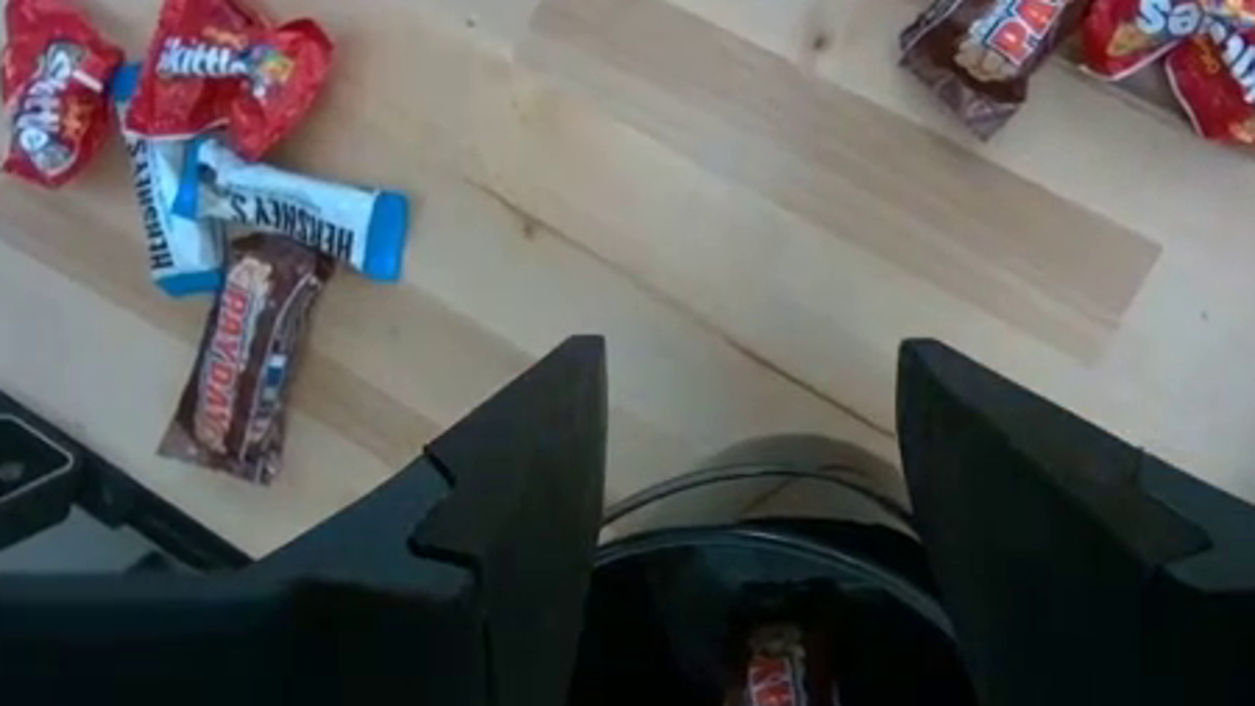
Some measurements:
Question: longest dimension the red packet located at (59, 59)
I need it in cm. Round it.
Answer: 7

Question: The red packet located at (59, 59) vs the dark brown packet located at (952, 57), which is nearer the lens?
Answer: dark brown packet

